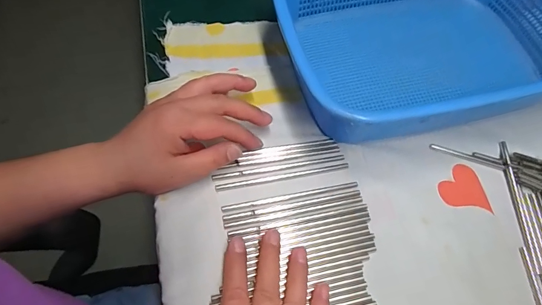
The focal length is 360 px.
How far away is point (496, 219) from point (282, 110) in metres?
0.21

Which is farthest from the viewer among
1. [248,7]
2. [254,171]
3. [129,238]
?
[129,238]

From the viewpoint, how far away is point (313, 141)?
1.118 feet

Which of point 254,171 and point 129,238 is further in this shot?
point 129,238

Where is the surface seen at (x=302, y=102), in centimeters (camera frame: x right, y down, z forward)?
(3.1, -4.9, 36.0)

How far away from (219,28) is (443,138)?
0.26m

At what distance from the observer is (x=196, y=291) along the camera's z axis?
0.907 ft

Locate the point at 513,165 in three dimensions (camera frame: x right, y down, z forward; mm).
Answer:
(225, 12, 335)

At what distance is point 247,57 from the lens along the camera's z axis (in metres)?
0.39

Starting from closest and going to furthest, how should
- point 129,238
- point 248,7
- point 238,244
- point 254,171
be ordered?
point 238,244
point 254,171
point 248,7
point 129,238

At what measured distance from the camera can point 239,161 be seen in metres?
0.33

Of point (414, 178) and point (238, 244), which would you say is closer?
point (238, 244)

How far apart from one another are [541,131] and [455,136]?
0.272 feet

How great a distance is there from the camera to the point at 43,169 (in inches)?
11.96

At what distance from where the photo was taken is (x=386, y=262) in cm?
29.2

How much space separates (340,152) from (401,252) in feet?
0.33

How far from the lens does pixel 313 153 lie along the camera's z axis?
13.22 inches

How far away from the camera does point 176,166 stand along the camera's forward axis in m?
0.30

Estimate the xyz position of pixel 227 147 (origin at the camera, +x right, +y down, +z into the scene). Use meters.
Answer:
(-0.036, -0.004, 0.307)

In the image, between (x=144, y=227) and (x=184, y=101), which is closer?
(x=184, y=101)

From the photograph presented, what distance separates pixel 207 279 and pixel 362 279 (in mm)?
121

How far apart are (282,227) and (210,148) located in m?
0.09

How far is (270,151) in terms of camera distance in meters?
0.33
